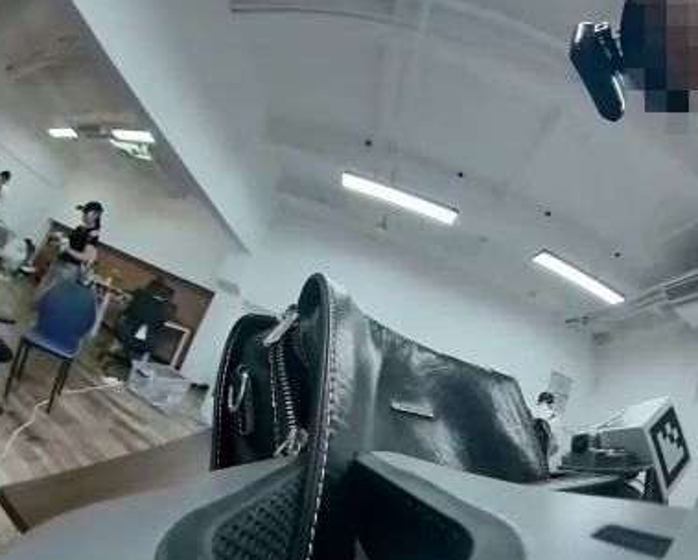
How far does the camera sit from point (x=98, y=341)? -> 3.09 metres
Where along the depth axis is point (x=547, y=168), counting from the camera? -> 2.40 metres
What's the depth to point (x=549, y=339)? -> 3.78 metres
